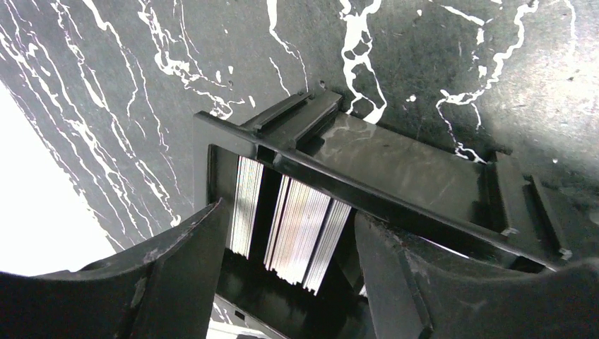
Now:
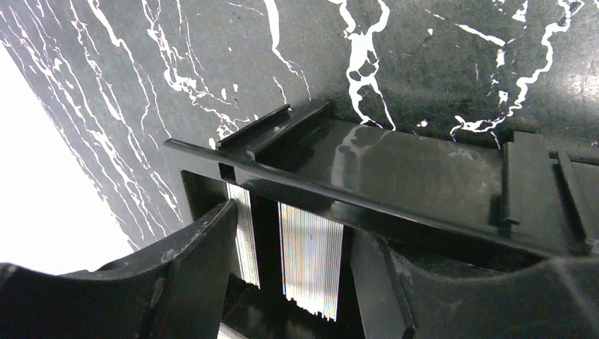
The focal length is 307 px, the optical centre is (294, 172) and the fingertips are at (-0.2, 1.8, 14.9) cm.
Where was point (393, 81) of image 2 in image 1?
[385, 59]
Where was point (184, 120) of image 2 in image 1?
[174, 104]
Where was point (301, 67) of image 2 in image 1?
[297, 48]
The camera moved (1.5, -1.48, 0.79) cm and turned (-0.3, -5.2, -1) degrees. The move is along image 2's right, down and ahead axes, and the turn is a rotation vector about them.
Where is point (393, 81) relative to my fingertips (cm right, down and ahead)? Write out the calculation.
In image 1: (385, 59)
Lens distortion: small
Without the rotation = (385, 59) rotated by (0.3, 5.2, 1) degrees = (419, 55)
Disparity in x = 419 − 393 = 26 px
Pixels from centre = 419 − 294 = 125 px
Depth = (focal length × move right − pixels from centre × move ahead) ÷ disparity = (307 × 1.5 − 125 × 0.79) ÷ 26 = (460.5 − 98.75) ÷ 26 = 361.75 ÷ 26 = 13.9 cm
Right of the camera = (x − centre x) × depth ÷ focal length = (393 − 294) × 13.9 ÷ 307 = 4.5 cm
Down from the camera = (y − centre y) × depth ÷ focal length = (81 − 172) × 13.9 ÷ 307 = -4.1 cm
Offset = (right, down, depth) − fingertips = (4.5, -4.1, 13.9) − (-0.2, 1.8, 14.9) = (4.7, -5.9, -1.0) cm
Is that point where the fingertips would close? no
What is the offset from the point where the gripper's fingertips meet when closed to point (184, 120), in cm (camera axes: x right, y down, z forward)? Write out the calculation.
In image 1: (174, 104)
Lens distortion: small
Without the rotation = (174, 104) rotated by (0.3, 5.2, 1) degrees = (206, 103)
Disparity in x = 206 − 184 = 22 px
Pixels from centre = 206 − 294 = -88 px
Depth = (focal length × move right − pixels from centre × move ahead) ÷ disparity = (307 × 1.5 − (-88) × 0.79) ÷ 22 = (460.5 − (-69.52)) ÷ 22 = 530.02 ÷ 22 = 24.1 cm
Right of the camera = (x − centre x) × depth ÷ focal length = (184 − 294) × 24.1 ÷ 307 = -8.6 cm
Down from the camera = (y − centre y) × depth ÷ focal length = (120 − 172) × 24.1 ÷ 307 = -4.1 cm
Offset = (right, down, depth) − fingertips = (-8.6, -4.1, 24.1) − (-0.2, 1.8, 14.9) = (-8.4, -5.9, 9.2) cm
Is that point where the fingertips would close? no
